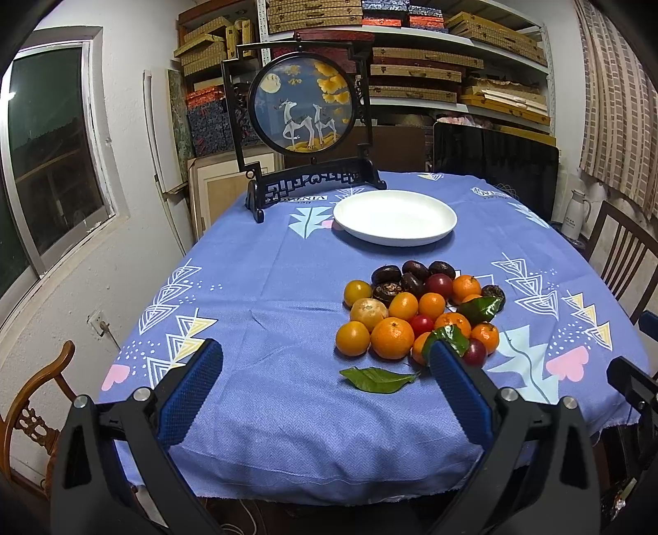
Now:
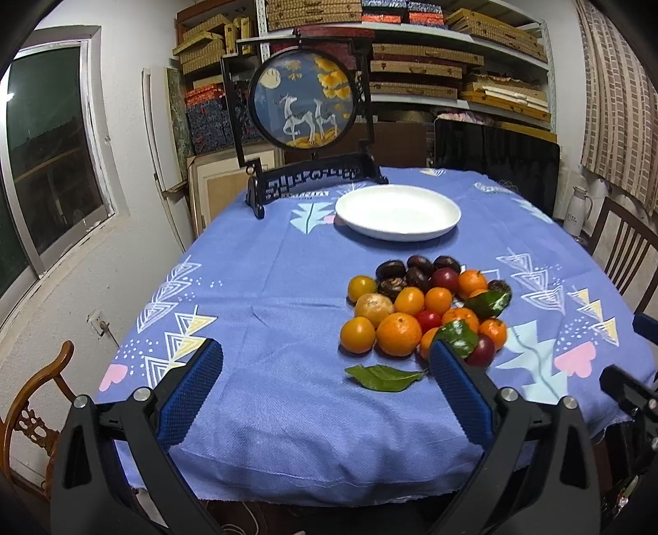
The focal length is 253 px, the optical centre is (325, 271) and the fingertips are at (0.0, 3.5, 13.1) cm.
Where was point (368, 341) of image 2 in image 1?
[362, 345]
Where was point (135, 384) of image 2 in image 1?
[135, 384]
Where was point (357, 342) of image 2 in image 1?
[352, 345]
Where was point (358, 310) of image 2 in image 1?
[353, 315]
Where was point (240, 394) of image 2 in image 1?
[239, 394]
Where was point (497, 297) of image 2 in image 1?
[490, 302]
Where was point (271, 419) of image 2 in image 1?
[269, 419]
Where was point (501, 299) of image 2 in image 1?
[493, 305]
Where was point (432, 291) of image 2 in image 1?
[426, 296]
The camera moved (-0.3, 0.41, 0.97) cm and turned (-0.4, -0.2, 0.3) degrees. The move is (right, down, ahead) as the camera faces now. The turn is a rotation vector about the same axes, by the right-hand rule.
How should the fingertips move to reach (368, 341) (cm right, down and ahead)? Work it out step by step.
In image 1: (362, 345)
Lens distortion: small
With the camera's turn undone = (362, 345) rotated by (0.4, 0.2, -0.3) degrees = (363, 343)
Shift in x = 363 - 368 = -5 px, too small to triangulate
Estimated depth ≈ 24.6 cm
Right of the camera ≈ 4.3 cm
Down from the camera ≈ 7.1 cm
Offset = (right, down, depth) - fingertips = (4.3, 7.1, 24.6) - (0.0, 3.5, 13.1) = (4.3, 3.6, 11.5) cm
Between the fingers? no
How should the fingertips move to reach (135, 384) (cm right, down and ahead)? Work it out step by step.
In image 1: (135, 384)
Lens distortion: too large to triangulate
Estimated depth ≈ 21.0 cm
Right of the camera ≈ -22.2 cm
Down from the camera ≈ 13.2 cm
Offset = (right, down, depth) - fingertips = (-22.2, 13.2, 21.0) - (0.0, 3.5, 13.1) = (-22.2, 9.7, 7.9) cm
Between the fingers? no
